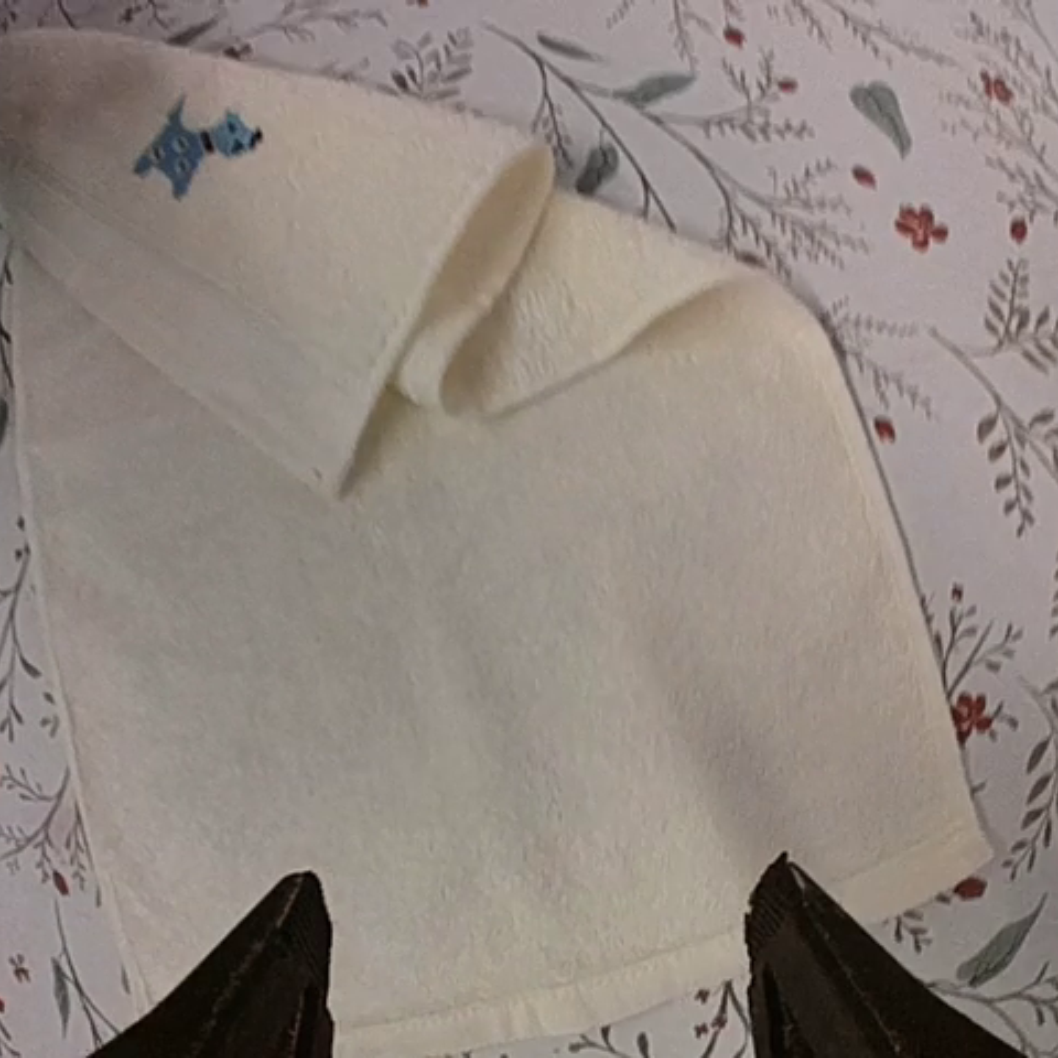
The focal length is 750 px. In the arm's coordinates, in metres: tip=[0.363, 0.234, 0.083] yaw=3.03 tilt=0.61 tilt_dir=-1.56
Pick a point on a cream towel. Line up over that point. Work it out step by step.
Cream towel: pixel (479, 594)
Going straight down, the gripper lands at: (569, 792)
Gap right in the picture ≈ -0.022 m
Gap up in the picture ≈ 0.050 m
Picture right, in the arm's axes = (cos(yaw), sin(yaw)) = (cos(3.03), sin(3.03)) = (-0.994, 0.111)
Picture up, in the arm's axes = (-sin(yaw), cos(yaw)) = (-0.111, -0.994)
Move = gap right · picture right + gap up · picture up = -0.022 · (-0.994, 0.111) + 0.050 · (-0.111, -0.994) = (0.016, -0.052) m
Target = tip + move = (0.363, 0.234) + (0.016, -0.052) = (0.379, 0.182) m
Distance to move = √(0.016² + (-0.052)²) = 0.054 m
Lined up before moving (within 0.02 m)? 0.054 ≥ 0.02, so no
